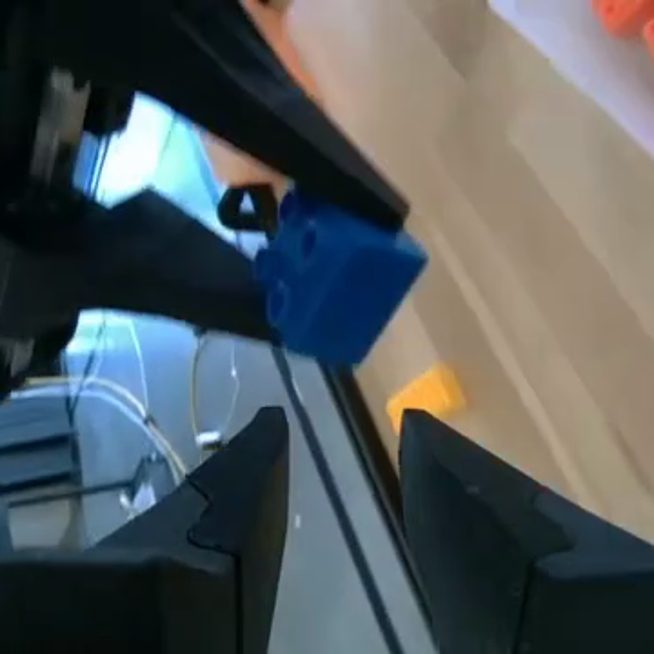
A gripper closing on the blue block located at (336, 266) needs an opening of about 3.4 cm.
The small yellow block located at (429, 393) lies at roughly 45.0 cm from the camera.
The z-distance from the camera to the blue block located at (336, 266) is 12.4 cm.
